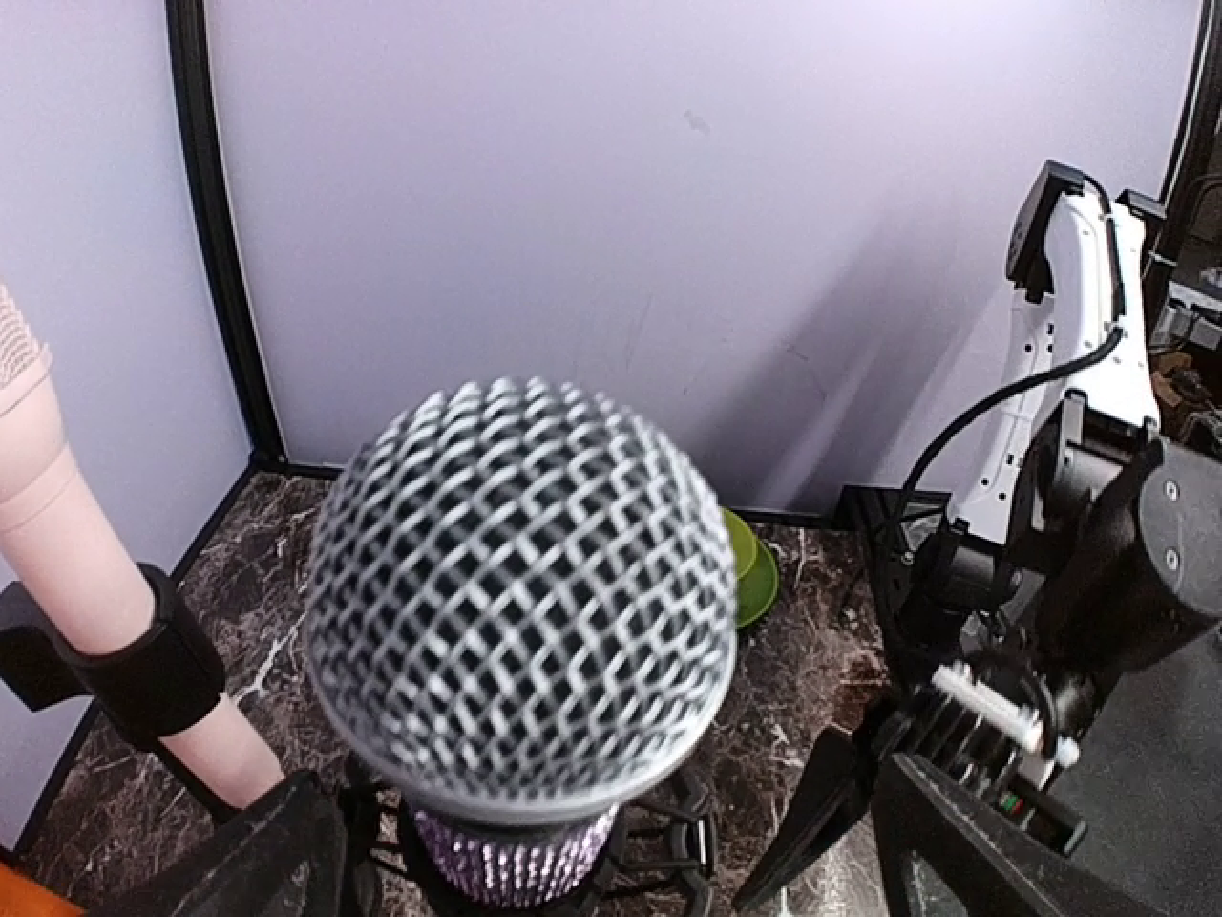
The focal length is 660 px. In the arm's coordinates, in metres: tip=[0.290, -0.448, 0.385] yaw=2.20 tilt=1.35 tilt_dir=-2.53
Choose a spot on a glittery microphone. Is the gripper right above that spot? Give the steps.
Glittery microphone: pixel (520, 644)
Where the gripper would land: (611, 809)
Gap right in the picture ≈ -0.010 m
Gap up in the picture ≈ -0.009 m (measured in the arm's xy plane; from this camera angle, the point appears above the landing spot)
Picture right, in the arm's axes = (cos(yaw), sin(yaw)) = (cos(2.20), sin(2.20)) = (-0.589, 0.808)
Picture up, in the arm's axes = (-sin(yaw), cos(yaw)) = (-0.808, -0.589)
Move = gap right * picture right + gap up * picture up = -0.010 * (-0.589, 0.808) + (-0.009) * (-0.808, -0.589) = (0.013, -0.003) m
Goal = tip + move = (0.290, -0.448) + (0.013, -0.003) = (0.303, -0.451) m
Length of the move = sqrt(0.013^2 + (-0.003)^2) = 0.013 m
Lined up (within 0.02 m)? 0.013 < 0.02, so yes
